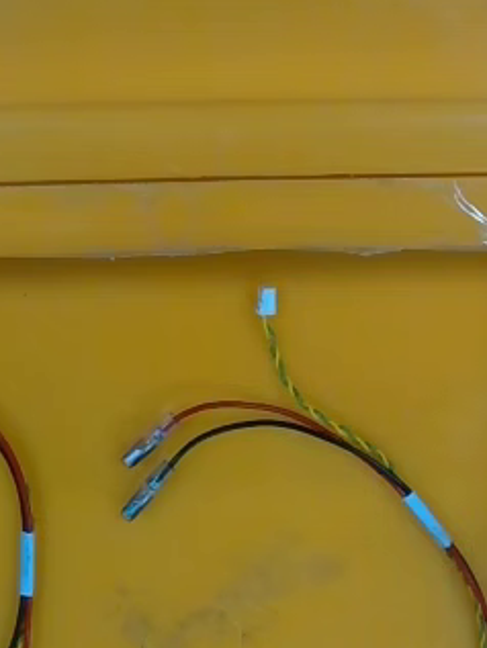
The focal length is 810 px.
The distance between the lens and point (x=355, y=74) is twenty-four centimetres.
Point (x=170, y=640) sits twenty-seven centimetres from the camera.
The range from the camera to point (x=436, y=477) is twenty-six centimetres.
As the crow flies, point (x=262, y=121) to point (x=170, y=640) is eighteen centimetres.
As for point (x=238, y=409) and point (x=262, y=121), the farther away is point (x=238, y=409).
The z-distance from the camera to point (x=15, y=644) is twenty-seven centimetres.
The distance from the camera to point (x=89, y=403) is twenty-five centimetres.
